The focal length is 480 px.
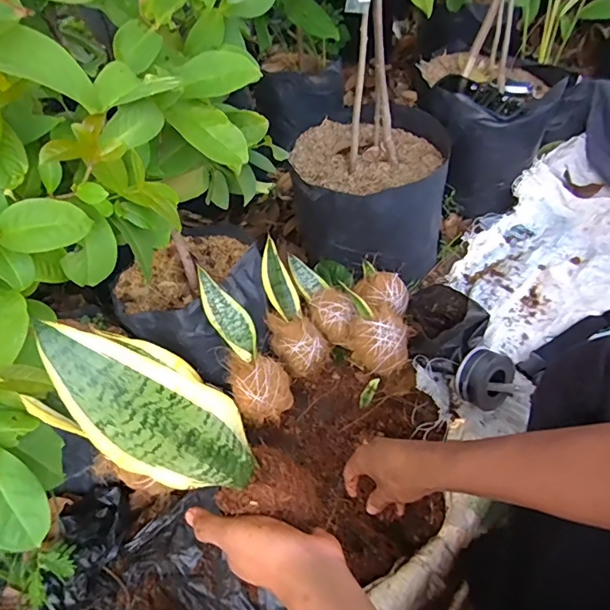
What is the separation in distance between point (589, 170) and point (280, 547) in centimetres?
105.1

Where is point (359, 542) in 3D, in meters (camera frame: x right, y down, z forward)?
(0.070, 0.301, 0.604)

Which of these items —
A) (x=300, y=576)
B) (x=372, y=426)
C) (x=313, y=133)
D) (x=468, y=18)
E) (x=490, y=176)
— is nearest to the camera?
(x=300, y=576)

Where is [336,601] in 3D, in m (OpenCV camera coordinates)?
(0.022, 0.207, 0.332)

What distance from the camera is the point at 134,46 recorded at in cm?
38.5

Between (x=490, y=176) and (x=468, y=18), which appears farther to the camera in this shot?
(x=468, y=18)

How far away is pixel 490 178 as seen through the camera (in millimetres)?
935

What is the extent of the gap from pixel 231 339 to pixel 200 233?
231mm

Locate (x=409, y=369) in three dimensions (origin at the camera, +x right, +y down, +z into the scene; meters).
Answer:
(0.165, 0.102, 0.756)

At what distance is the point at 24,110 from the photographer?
0.392 metres

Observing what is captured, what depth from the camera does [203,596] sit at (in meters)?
0.546

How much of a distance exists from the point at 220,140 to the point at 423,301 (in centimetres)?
47.6

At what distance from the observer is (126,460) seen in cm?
30.0

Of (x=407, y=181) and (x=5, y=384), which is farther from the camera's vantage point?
(x=407, y=181)

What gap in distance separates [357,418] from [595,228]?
620 millimetres

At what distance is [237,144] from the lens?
44.3 cm

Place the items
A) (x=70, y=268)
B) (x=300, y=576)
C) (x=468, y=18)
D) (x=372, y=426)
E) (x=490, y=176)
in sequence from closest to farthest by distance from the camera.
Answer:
1. (x=300, y=576)
2. (x=70, y=268)
3. (x=372, y=426)
4. (x=490, y=176)
5. (x=468, y=18)

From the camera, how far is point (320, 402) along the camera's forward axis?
0.748m

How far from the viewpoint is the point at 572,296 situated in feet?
2.701

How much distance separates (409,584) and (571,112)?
102.7cm

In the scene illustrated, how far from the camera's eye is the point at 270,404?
70.0 cm

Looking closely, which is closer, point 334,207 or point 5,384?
point 5,384

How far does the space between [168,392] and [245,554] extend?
0.158m
